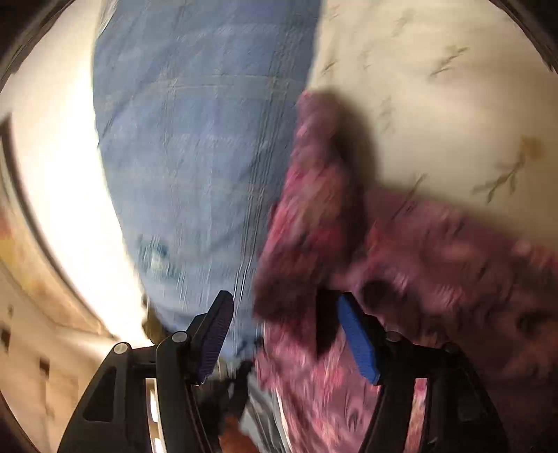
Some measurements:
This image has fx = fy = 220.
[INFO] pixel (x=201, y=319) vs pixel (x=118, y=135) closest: Pixel (x=201, y=319).
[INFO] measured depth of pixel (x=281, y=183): 29.7 centimetres.
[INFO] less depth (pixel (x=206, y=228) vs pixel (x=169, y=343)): Pixel (x=169, y=343).
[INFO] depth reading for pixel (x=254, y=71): 19.3 centimetres.
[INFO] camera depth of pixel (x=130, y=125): 24.1 centimetres.
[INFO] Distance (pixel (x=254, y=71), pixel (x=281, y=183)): 15.9 centimetres.
